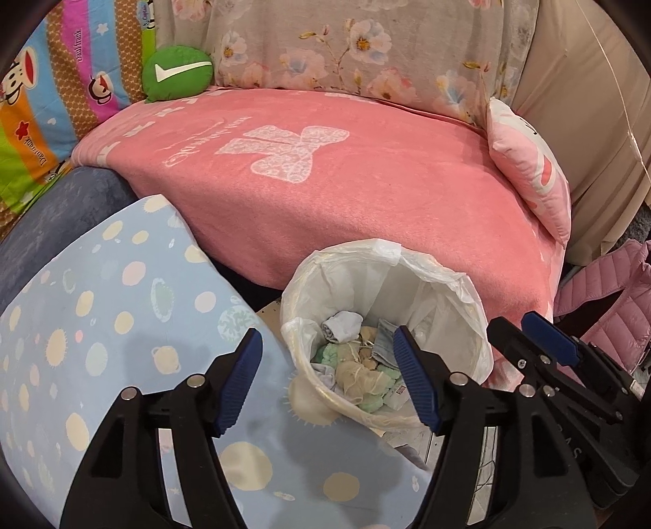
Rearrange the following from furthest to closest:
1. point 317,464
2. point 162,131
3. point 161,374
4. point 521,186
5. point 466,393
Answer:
point 162,131, point 521,186, point 161,374, point 317,464, point 466,393

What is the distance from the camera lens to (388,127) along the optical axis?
0.596 meters

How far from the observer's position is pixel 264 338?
0.267m

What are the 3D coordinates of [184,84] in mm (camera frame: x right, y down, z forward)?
(-631, -802, 763)

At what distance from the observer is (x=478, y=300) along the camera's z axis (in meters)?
0.293

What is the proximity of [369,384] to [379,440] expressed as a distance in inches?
4.98

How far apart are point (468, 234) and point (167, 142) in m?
0.683

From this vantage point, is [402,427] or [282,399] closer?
[402,427]

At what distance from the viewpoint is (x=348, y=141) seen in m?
0.510

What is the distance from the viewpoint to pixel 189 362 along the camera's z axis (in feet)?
0.763

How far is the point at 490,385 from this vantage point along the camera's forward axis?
37.9cm

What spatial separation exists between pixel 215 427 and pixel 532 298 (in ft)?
1.447

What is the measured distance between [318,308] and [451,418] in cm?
31.9

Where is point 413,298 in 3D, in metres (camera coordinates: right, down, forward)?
(0.140, 0.055, 0.381)

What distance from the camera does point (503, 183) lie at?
0.493m

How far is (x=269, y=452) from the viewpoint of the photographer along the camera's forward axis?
186 millimetres

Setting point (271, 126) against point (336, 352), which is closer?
point (336, 352)

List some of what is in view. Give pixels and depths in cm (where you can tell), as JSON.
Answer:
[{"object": "pink blanket", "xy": [346, 183], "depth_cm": 40.3}, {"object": "pink pillow", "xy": [529, 171], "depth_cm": 42.2}, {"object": "blue dotted cushion", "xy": [102, 326]}, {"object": "grey-white sock", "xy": [342, 326], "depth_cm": 42.6}, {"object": "pink padded jacket", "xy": [602, 293]}, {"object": "white packet", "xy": [397, 395], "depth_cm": 38.8}]
